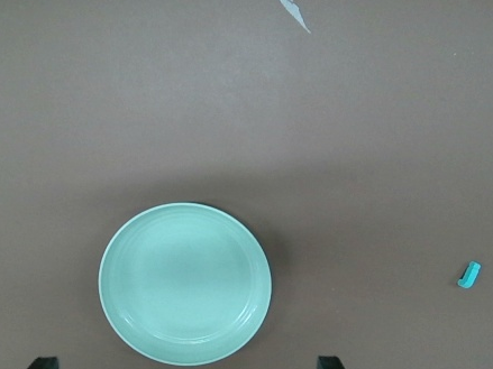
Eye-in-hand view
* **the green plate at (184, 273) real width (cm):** 20
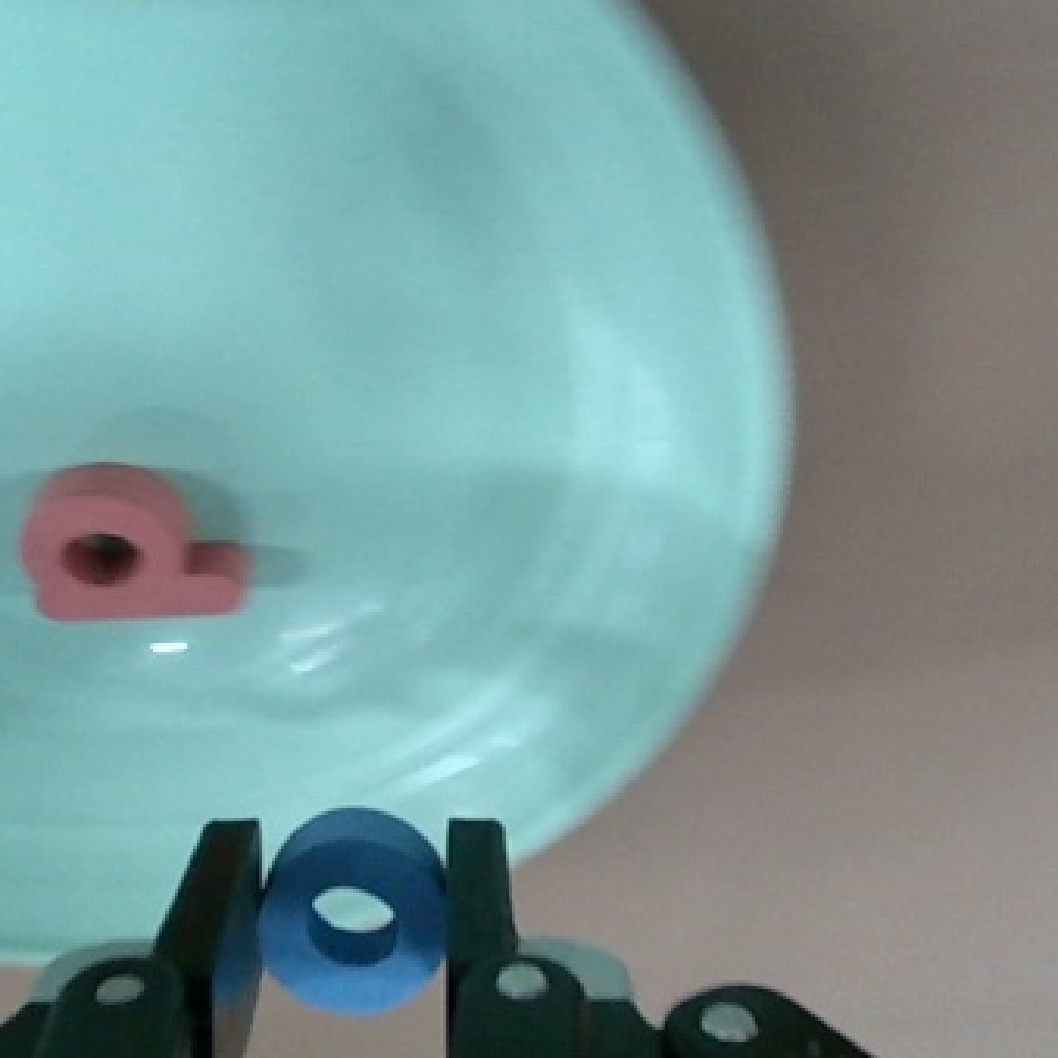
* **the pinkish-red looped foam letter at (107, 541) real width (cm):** 3
